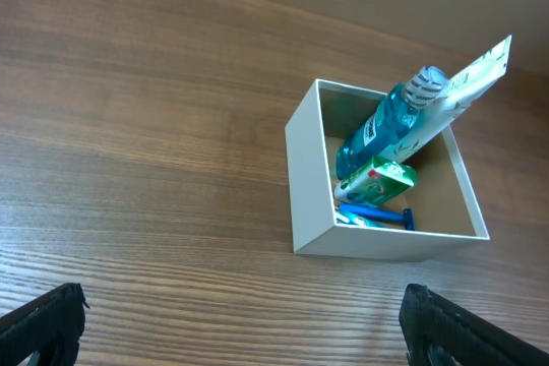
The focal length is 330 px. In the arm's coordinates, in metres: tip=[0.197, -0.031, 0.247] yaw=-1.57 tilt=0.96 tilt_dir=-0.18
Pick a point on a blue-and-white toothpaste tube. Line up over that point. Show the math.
Blue-and-white toothpaste tube: at (478, 76)
Spot straight below the gripper: (174, 338)
Gap right in the picture ≈ 0.261 m
Gap up in the picture ≈ 0.235 m
Picture right, in the arm's axes = (cos(yaw), sin(yaw)) = (cos(-1.57), sin(-1.57)) = (0.001, -1.000)
Picture up, in the arm's axes = (-sin(yaw), cos(yaw)) = (1.000, 0.001)
Move = gap right · picture right + gap up · picture up = 0.261 · (0.001, -1.000) + 0.235 · (1.000, 0.001) = (0.235, -0.261) m
Goal = tip + move = (0.197, -0.031) + (0.235, -0.261) = (0.432, -0.292) m
Distance to move = √(0.235² + (-0.261)²) = 0.351 m
Already lined up (within 0.02 m)? 0.351 ≥ 0.02, so no
